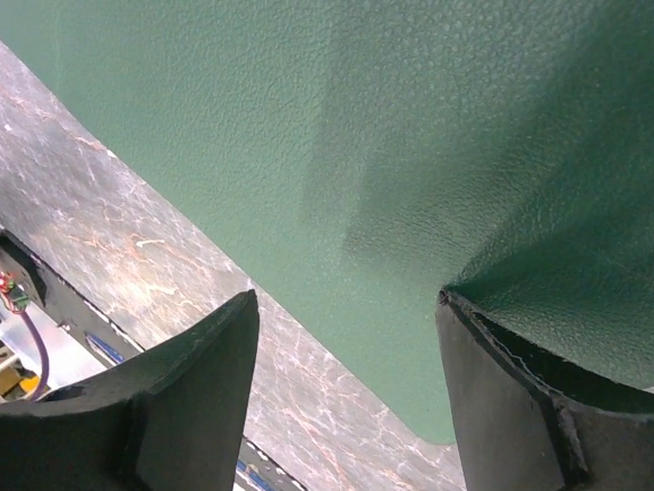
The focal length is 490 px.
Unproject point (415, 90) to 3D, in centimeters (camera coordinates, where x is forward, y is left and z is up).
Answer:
(11.7, -2.1, 3.7)

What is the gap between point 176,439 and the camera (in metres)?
0.081

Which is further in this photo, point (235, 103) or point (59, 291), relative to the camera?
point (59, 291)

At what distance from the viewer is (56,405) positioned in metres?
0.065

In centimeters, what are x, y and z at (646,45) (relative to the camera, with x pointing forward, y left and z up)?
(8.3, -5.7, 3.5)

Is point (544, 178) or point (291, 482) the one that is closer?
point (544, 178)

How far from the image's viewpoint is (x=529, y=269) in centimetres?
12.5

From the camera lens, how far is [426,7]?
0.341 feet

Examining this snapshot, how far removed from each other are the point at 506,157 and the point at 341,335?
0.111 metres

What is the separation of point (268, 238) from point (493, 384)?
12.0cm

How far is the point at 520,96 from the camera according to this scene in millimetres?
102

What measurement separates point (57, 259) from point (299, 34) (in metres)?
0.346

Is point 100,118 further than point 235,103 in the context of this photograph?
Yes

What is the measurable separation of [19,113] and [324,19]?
22.4 cm

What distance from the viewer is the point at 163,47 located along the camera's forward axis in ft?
0.545

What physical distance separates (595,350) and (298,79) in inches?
4.33

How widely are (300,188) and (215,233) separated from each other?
6.7cm

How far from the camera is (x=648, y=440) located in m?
0.044

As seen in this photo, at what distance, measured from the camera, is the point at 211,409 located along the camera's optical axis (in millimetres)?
100

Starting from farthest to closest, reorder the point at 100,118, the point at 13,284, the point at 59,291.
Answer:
the point at 13,284
the point at 59,291
the point at 100,118

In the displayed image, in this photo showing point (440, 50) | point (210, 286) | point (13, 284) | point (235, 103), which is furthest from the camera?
point (13, 284)

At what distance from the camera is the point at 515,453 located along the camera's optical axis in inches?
3.12

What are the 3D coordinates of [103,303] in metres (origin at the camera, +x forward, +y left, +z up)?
(0.389, 0.173, -0.045)
